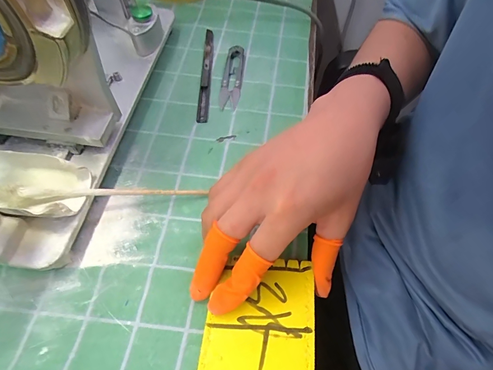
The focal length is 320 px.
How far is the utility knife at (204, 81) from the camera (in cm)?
37.9
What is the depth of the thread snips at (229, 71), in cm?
37.4
